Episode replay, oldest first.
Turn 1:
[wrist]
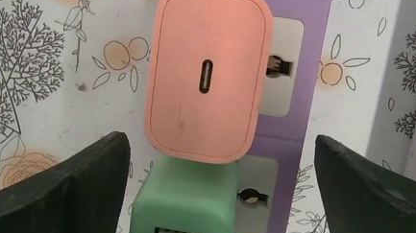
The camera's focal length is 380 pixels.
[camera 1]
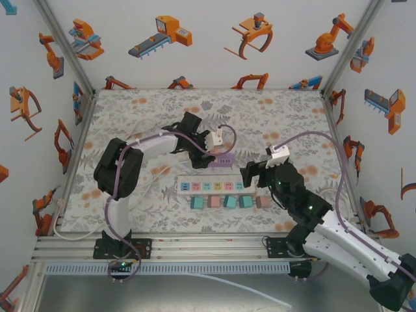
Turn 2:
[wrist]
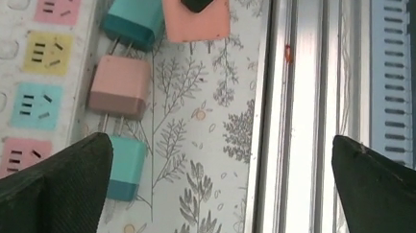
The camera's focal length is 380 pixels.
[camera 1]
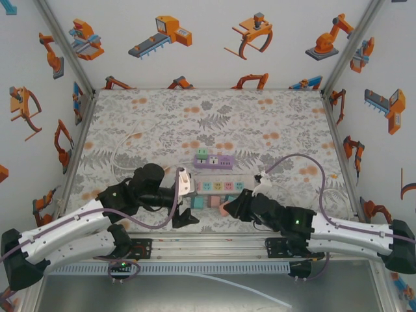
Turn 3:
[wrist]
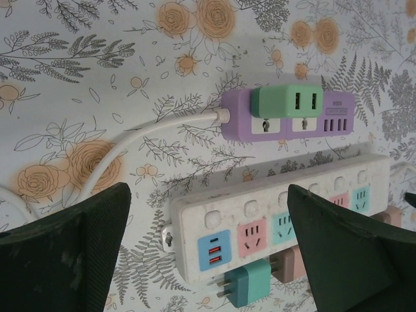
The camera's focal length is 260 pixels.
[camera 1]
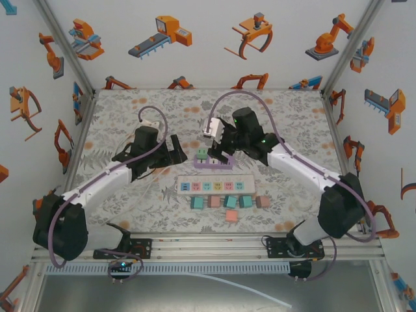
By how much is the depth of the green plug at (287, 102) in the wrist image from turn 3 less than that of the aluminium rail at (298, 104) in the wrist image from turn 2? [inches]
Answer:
5.5 inches
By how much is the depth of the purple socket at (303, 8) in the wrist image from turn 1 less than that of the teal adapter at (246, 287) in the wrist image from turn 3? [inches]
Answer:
5.5 inches
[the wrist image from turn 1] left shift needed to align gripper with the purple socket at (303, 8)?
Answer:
no
